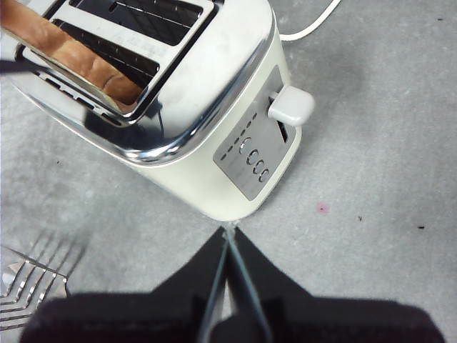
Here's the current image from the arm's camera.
Input: Could you tell me the side and height adjustment to line the gripper up with the button @ 290,106? Reply in plain English.
Output: You'd go 4.3 centimeters right and 3.1 centimeters up.
Input: Along the direction of approach, how far does the button @ 290,106 lie ahead of the tips? Reply in plain English.
Output: 12.4 centimeters from the fingertips.
